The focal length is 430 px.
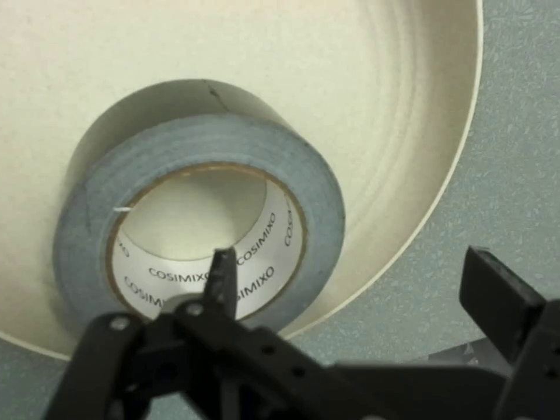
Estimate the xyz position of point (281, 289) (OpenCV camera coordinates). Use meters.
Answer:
(0.000, 0.035, 0.188)

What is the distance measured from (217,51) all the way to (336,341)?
21.7 cm

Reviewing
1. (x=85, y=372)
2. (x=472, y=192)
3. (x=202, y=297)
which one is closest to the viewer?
(x=85, y=372)

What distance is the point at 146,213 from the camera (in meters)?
0.20

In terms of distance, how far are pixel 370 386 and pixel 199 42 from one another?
5.94 inches

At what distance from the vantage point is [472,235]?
30.0cm

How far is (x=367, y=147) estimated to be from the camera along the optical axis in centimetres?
23.1

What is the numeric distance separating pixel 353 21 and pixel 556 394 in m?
0.17

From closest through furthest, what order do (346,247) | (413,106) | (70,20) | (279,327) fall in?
(70,20)
(279,327)
(413,106)
(346,247)

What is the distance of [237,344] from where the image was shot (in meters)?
0.09

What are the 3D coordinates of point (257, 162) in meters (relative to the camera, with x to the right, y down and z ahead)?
(-0.008, -0.017, 0.149)

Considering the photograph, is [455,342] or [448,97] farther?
[455,342]

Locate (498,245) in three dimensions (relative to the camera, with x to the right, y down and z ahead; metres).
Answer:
(0.157, 0.026, 0.314)

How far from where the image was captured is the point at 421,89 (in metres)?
0.21

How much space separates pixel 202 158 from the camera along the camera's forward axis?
0.14 meters

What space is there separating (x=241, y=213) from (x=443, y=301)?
189 millimetres

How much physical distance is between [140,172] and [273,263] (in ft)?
0.27

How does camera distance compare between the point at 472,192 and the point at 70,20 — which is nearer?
the point at 70,20

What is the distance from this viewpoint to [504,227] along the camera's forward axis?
30.7 cm

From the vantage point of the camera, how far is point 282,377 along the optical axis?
84mm

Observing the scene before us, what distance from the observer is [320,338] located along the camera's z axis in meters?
0.30

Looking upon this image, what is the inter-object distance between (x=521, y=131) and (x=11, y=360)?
326mm
